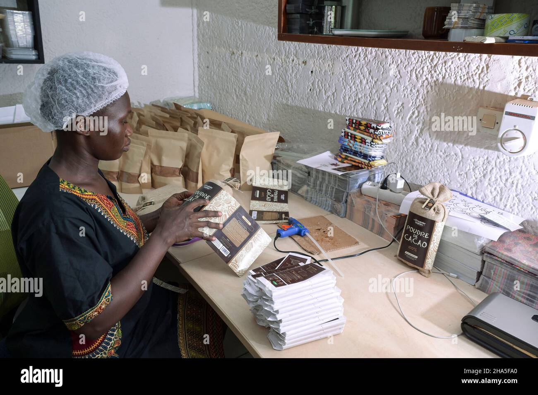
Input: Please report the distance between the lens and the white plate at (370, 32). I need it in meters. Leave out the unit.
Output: 1.47
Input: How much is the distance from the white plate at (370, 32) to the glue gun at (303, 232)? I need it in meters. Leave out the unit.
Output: 0.56
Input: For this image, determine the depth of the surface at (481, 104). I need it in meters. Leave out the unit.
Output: 1.42
